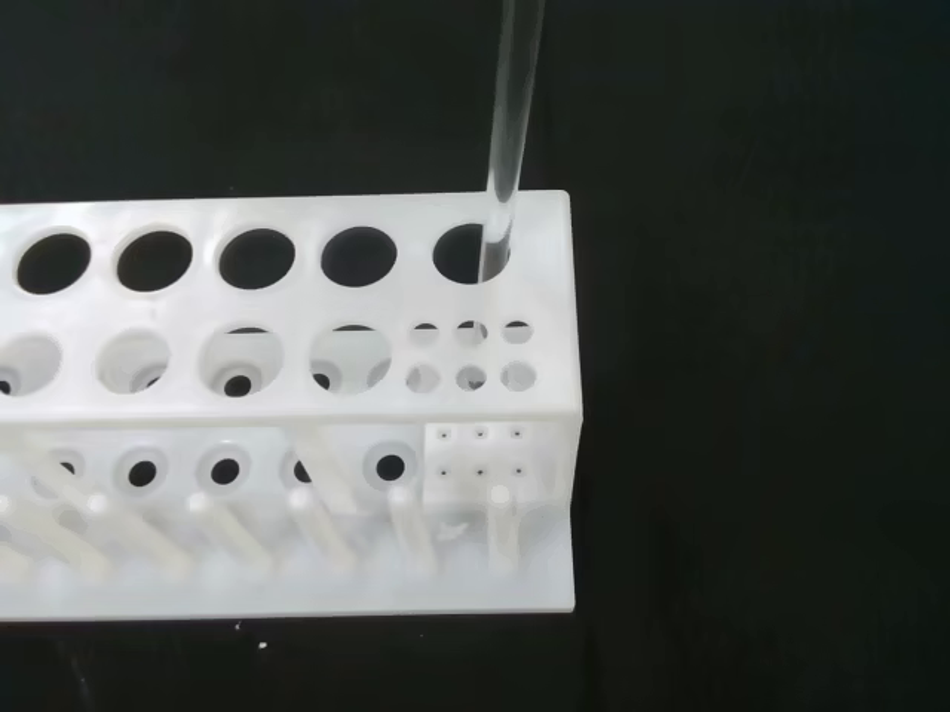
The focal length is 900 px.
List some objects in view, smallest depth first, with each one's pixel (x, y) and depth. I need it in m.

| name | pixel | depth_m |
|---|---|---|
| clear glass rod | [521, 21] | 0.179 |
| white test tube rack | [284, 405] | 0.231 |

